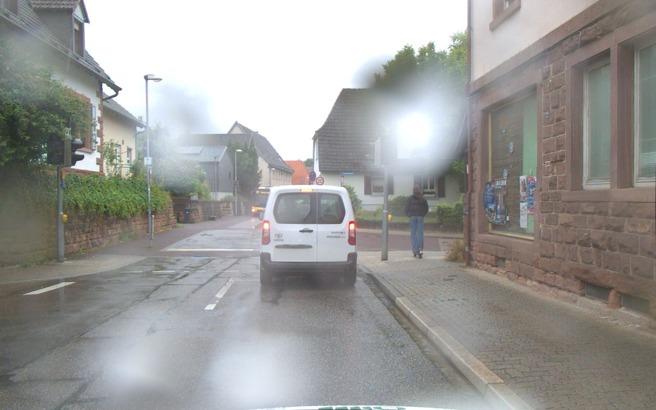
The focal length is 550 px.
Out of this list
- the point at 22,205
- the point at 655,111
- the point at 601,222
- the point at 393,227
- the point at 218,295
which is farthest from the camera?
the point at 393,227

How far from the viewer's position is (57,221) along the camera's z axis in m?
14.5

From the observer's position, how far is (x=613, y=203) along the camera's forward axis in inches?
262

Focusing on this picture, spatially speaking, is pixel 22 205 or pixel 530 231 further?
pixel 22 205

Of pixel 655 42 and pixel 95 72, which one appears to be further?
pixel 95 72

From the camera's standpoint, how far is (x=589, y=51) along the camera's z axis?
7242mm

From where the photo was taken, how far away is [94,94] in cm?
2281

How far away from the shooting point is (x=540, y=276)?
8.56 meters

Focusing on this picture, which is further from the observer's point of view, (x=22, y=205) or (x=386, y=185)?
(x=386, y=185)

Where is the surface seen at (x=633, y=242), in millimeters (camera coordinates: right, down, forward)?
(3351, 430, 6149)

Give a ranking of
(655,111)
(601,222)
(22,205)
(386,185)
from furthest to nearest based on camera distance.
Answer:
(386,185), (22,205), (601,222), (655,111)

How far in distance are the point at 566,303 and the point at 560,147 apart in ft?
7.05

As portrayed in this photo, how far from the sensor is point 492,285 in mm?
9168

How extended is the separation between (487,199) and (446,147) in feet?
88.8

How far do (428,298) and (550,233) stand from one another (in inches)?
81.3

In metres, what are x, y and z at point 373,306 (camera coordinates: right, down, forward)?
(0.61, 1.49, 8.24)

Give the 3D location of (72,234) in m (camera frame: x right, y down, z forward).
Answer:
(-7.27, 0.87, 15.36)

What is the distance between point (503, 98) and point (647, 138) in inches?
156

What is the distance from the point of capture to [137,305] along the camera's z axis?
8107 mm

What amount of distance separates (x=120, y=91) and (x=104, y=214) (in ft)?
26.6

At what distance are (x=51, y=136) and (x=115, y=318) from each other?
24.3 ft

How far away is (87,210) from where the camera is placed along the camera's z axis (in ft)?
54.4

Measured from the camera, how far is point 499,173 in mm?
11039
